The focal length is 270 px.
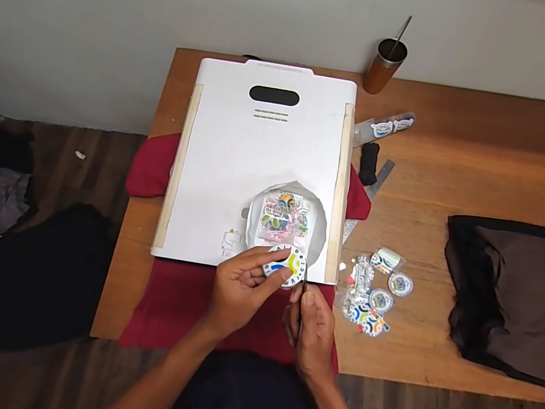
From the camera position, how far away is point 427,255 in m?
0.746

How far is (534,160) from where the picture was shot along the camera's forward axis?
81.2cm

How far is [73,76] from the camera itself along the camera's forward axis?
154.2 cm

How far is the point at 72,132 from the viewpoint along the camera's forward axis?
67.34 inches

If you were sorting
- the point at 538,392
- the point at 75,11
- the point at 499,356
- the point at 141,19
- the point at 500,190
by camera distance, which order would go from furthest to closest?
the point at 141,19 → the point at 75,11 → the point at 500,190 → the point at 538,392 → the point at 499,356

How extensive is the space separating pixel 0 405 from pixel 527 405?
8.321ft

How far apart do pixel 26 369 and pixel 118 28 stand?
1.801 metres

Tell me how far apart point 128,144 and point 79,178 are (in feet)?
1.129

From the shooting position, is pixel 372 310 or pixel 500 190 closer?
pixel 372 310

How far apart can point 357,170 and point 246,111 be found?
0.380 meters

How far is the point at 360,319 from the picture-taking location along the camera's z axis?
697mm

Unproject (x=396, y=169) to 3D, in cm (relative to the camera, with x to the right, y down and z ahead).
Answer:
(37.8, -10.6, 81.8)

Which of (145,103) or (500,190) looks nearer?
(500,190)

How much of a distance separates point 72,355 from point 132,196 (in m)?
1.122

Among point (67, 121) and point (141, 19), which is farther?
point (67, 121)

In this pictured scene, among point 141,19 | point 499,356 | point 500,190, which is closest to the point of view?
point 499,356

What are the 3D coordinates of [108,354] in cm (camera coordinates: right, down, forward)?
(-80.5, 73.8, 132.0)

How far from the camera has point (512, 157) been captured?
81.7 centimetres

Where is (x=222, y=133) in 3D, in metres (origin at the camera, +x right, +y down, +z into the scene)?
(-0.117, -0.165, 0.622)

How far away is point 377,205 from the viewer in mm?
780

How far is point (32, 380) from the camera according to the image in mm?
1272

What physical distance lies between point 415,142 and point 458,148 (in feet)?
0.525

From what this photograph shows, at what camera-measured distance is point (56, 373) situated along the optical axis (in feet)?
4.245
